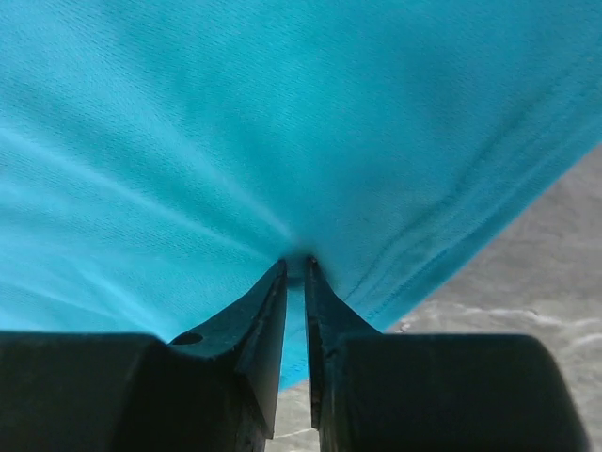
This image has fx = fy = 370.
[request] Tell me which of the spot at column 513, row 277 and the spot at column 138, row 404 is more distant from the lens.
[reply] the spot at column 513, row 277
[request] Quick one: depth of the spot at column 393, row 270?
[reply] 0.150 meters
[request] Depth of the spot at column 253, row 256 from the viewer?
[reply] 0.149 meters
